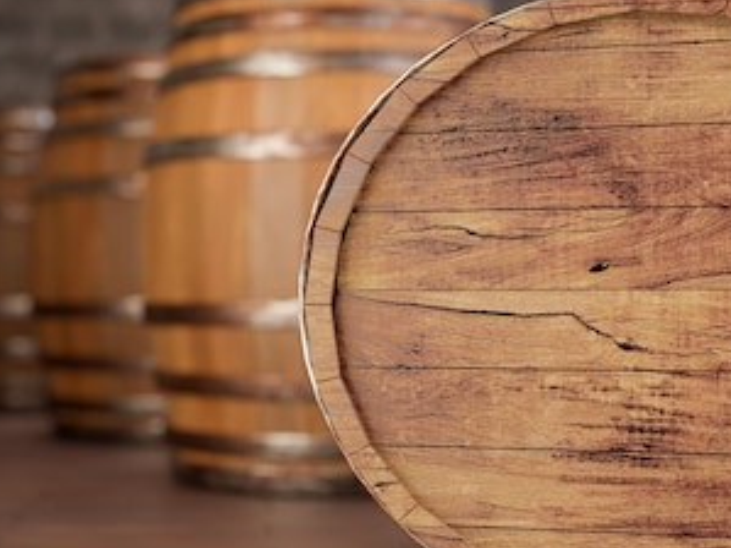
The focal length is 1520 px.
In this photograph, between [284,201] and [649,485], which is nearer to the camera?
[649,485]

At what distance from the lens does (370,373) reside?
62.8 inches

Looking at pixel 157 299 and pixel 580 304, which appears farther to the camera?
pixel 157 299

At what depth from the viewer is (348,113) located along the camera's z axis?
2.60 metres

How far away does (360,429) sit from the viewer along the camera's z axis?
1.58 metres

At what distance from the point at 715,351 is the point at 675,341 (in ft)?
0.13

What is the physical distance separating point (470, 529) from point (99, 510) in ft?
3.61

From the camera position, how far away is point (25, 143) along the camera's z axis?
14.2ft

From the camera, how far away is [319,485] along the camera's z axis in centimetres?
263

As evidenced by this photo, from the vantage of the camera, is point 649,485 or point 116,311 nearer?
point 649,485

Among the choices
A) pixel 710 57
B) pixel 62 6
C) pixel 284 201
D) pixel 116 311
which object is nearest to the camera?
pixel 710 57

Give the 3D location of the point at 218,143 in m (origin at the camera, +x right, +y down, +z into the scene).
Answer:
(-0.26, -0.23, 2.64)

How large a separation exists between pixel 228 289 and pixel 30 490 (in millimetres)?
530

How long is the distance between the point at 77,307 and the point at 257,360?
1002mm

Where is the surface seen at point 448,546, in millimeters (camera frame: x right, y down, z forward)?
(85, 278, 1560)

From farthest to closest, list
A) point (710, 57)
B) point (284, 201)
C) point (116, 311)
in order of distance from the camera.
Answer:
point (116, 311)
point (284, 201)
point (710, 57)

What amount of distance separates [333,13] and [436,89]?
1.10 metres

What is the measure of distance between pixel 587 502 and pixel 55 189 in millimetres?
2275

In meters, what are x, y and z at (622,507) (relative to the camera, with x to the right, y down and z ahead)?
(0.25, 0.23, 1.52)

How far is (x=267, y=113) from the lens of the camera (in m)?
2.62

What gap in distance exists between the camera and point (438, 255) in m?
1.58

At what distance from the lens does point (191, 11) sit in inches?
109

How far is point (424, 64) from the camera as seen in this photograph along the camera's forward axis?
5.15 ft
